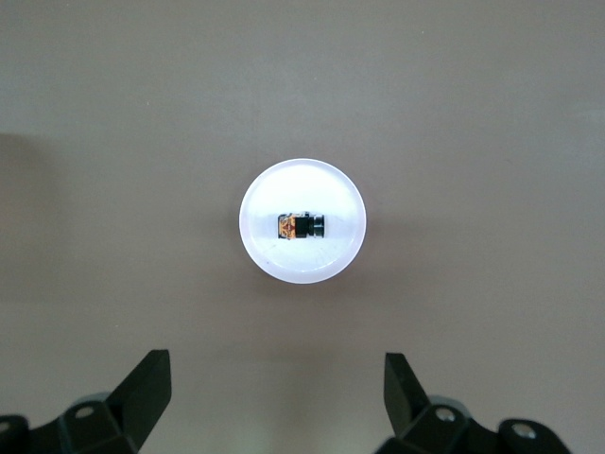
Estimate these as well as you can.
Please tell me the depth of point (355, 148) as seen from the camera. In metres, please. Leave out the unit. 0.537
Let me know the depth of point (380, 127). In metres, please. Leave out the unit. 0.532
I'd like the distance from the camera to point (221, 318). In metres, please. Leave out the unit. 0.585
